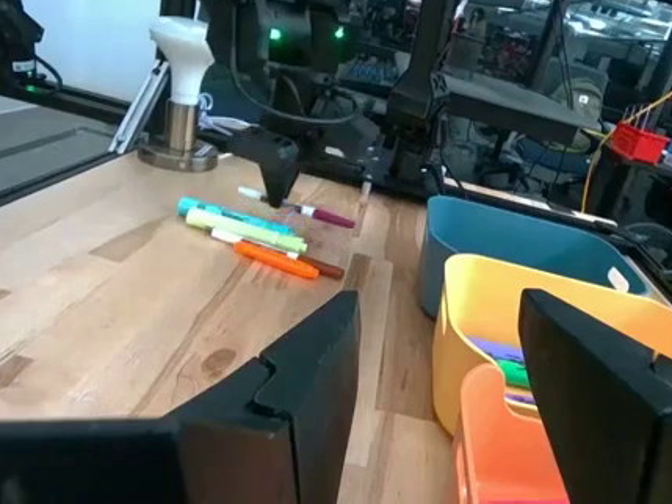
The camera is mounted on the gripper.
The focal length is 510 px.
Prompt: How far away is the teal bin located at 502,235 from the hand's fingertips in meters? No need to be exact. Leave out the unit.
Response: 0.42

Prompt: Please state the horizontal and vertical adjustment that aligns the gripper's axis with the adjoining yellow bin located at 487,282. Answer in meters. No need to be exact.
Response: right: 0.07 / down: 0.13

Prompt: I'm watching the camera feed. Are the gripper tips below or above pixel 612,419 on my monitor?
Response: above

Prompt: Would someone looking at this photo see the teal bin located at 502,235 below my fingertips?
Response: no

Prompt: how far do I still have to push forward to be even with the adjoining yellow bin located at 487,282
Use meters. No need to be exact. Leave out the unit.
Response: 0.27

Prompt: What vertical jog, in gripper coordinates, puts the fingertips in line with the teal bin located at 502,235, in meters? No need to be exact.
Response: down: 0.14

